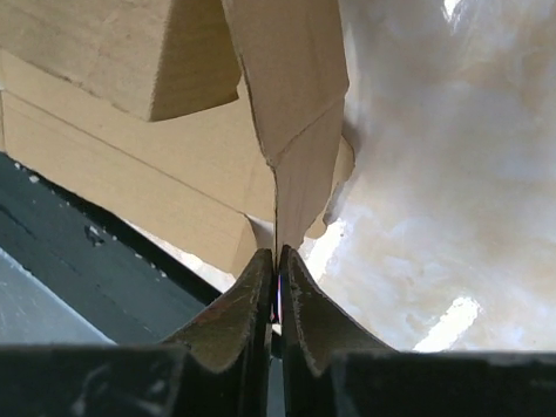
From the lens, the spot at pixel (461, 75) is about 17 centimeters away.
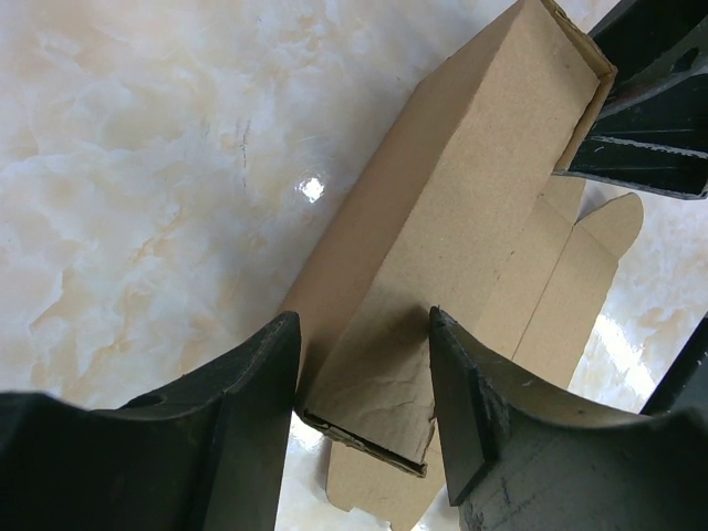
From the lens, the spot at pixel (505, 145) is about 16 centimeters away.
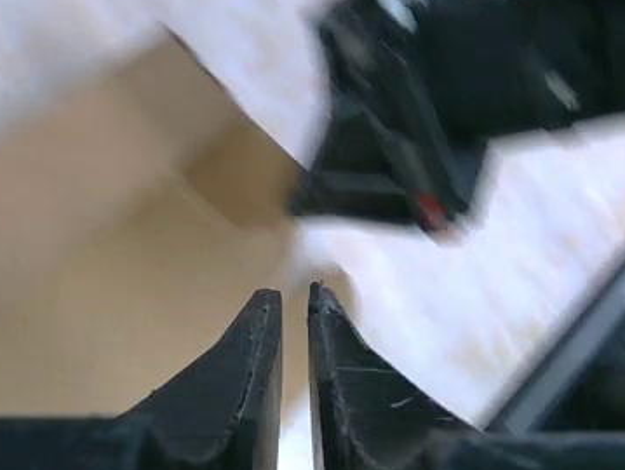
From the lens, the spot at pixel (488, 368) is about 46 centimeters away.
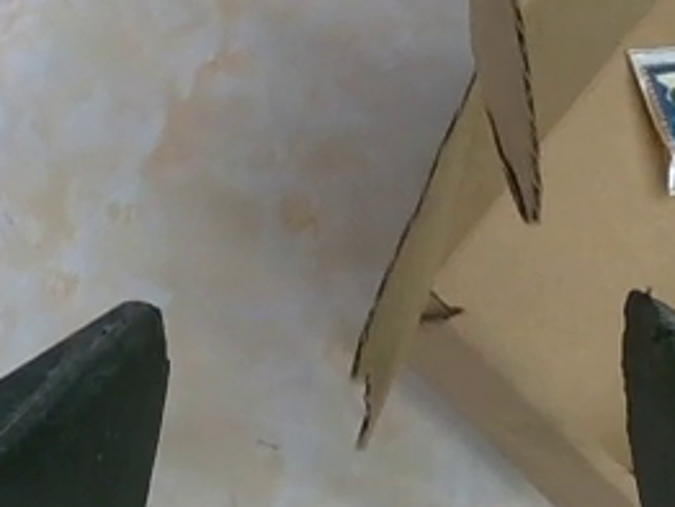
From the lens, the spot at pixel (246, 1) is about 35 centimeters away.
